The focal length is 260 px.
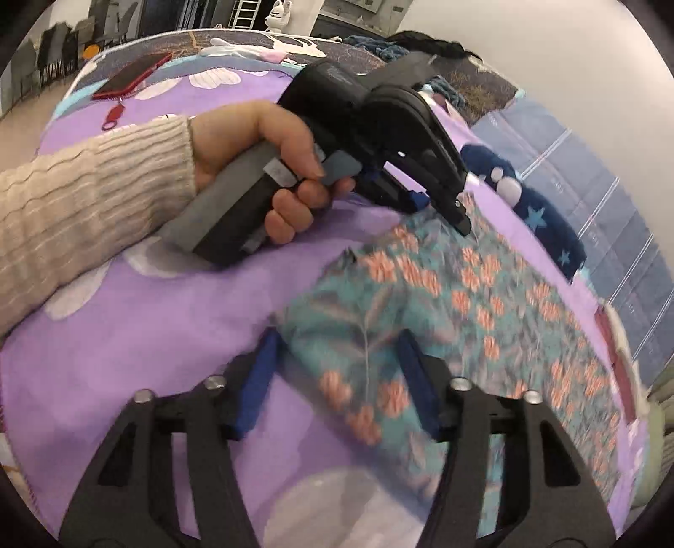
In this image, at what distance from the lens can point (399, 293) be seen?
141 mm

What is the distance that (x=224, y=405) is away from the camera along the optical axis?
66mm

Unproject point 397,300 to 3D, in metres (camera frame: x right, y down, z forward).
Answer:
(0.032, 0.018, 0.138)

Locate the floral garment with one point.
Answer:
[442,321]

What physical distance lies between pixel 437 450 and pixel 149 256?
192 millimetres

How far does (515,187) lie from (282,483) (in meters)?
0.536

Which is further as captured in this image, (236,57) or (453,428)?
(236,57)

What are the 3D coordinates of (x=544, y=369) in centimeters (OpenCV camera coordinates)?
(16.9, 8.3, 14.9)

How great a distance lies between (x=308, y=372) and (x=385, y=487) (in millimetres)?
72

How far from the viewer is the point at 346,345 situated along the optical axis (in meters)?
0.118

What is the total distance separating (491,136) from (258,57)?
82.5 centimetres

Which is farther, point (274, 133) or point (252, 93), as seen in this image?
point (252, 93)

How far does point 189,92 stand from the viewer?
219 mm

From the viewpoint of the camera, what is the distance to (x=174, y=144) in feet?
0.355

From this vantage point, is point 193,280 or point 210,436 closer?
point 210,436

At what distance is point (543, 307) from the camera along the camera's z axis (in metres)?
0.202

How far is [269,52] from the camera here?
1.134 feet

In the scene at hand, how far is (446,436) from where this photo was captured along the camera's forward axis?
0.063 metres
